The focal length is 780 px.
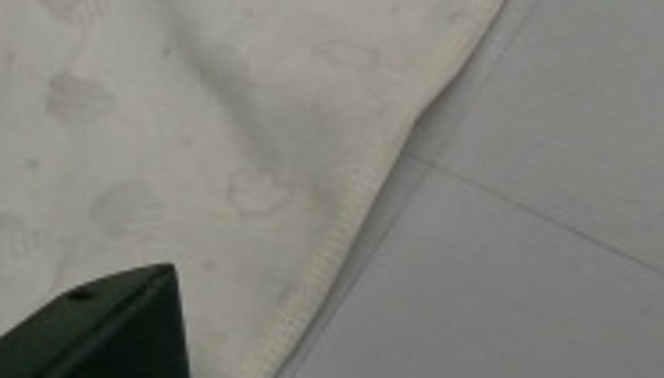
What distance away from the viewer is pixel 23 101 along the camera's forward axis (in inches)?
8.90

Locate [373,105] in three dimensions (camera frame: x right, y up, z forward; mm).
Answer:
(11, 20, 190)

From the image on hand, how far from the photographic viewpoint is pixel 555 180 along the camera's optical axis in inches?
7.16

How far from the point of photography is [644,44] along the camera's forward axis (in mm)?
193

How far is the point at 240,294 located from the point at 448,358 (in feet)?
0.166

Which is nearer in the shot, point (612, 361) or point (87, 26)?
point (612, 361)

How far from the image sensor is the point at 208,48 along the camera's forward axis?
21.6 cm

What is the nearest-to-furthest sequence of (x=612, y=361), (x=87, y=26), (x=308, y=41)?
(x=612, y=361)
(x=308, y=41)
(x=87, y=26)

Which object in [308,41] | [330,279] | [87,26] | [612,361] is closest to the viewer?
[612,361]

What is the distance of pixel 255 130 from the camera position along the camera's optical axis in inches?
7.98

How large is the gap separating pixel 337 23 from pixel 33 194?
87 mm

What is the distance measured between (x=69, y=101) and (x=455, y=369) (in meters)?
0.125

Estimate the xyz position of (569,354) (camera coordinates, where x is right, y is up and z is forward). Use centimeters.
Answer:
(5.2, -3.6, 16.2)

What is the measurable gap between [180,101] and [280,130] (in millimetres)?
32

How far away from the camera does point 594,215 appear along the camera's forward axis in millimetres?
175

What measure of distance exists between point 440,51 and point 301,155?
0.044 meters

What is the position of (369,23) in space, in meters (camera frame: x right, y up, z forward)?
(0.011, 0.043, 0.210)

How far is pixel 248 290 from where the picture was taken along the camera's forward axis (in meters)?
0.186

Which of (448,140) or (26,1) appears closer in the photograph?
(448,140)

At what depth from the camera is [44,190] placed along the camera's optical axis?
0.213 metres

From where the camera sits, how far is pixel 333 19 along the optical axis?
0.213 meters

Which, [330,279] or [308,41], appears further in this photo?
[308,41]

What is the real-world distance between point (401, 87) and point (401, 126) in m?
0.012
